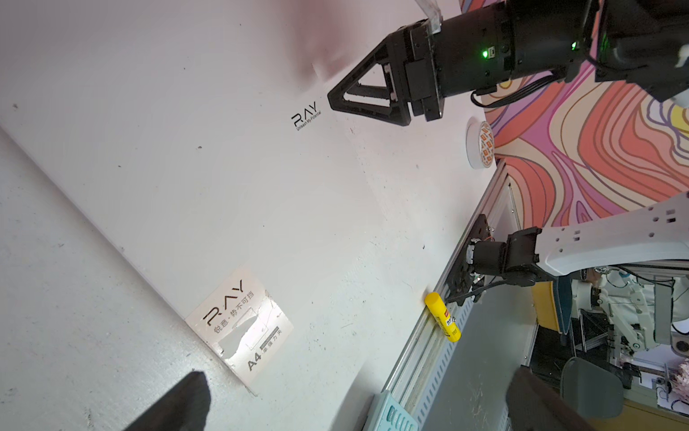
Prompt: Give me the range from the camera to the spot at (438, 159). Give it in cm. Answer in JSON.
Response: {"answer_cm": 52.6}

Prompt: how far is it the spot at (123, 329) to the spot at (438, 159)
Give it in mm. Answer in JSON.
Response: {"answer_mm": 477}

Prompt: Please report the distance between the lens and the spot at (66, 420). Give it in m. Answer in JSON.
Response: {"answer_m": 0.190}

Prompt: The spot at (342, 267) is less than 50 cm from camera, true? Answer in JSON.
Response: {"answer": true}

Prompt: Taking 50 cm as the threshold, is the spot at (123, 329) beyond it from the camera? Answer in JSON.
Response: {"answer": false}

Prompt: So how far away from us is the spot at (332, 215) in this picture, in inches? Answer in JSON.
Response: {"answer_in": 13.6}

